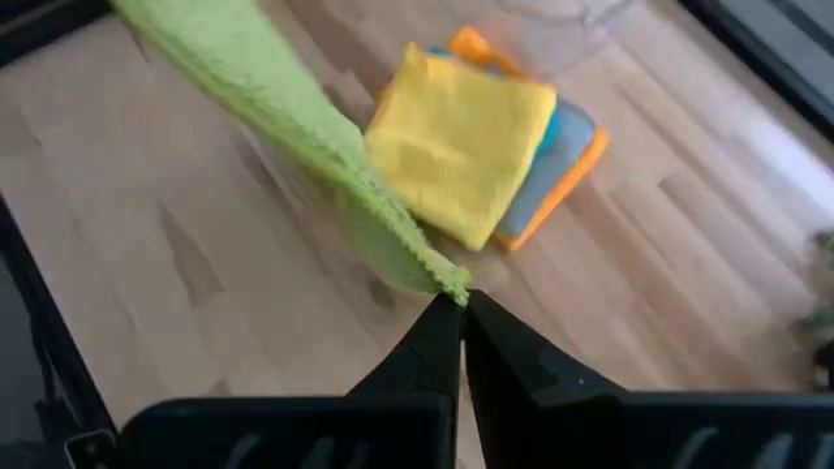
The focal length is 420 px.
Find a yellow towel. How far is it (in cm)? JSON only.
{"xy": [456, 130], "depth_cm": 37.4}
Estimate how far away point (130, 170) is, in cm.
42.0
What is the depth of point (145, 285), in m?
0.388
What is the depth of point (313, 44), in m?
0.465
